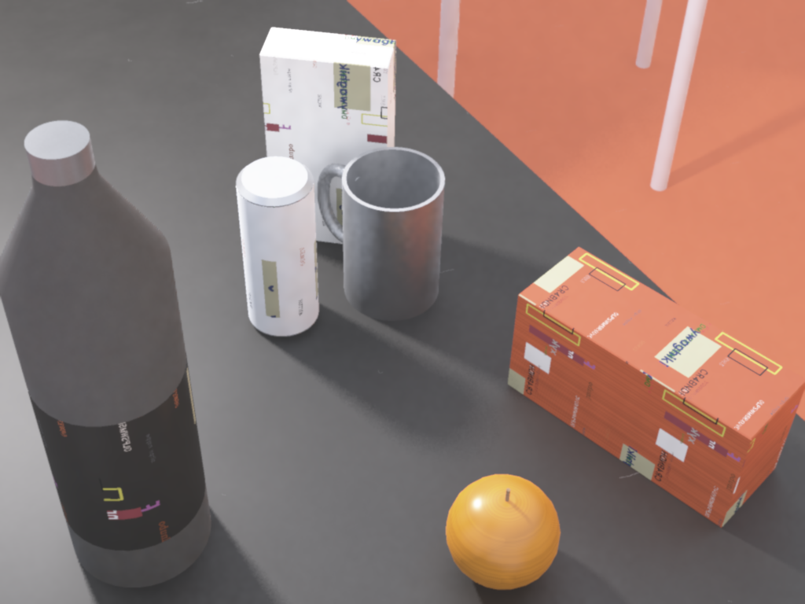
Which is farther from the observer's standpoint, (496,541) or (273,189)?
(273,189)

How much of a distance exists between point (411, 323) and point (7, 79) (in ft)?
1.61

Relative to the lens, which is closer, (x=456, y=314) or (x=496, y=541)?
(x=496, y=541)

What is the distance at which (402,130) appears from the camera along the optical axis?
110.2cm

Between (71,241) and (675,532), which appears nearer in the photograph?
(71,241)

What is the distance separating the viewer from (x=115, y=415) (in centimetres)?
64.8

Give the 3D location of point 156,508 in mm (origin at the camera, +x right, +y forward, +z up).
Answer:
(-143, 713, -120)

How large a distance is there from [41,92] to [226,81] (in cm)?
17.0

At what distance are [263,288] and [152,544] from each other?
0.22 meters

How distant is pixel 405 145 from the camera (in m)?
1.09

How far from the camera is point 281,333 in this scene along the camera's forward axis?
908 millimetres

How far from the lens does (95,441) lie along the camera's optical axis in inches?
25.99

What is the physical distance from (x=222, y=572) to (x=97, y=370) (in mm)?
204

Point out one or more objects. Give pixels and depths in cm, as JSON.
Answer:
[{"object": "box", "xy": [327, 102], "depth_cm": 89.6}]

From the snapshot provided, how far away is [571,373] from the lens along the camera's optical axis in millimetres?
827

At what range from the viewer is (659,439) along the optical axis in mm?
797

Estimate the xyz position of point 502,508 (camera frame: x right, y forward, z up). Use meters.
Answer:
(0.060, 0.730, -0.123)

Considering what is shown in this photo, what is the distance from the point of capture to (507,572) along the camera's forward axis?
28.62 inches
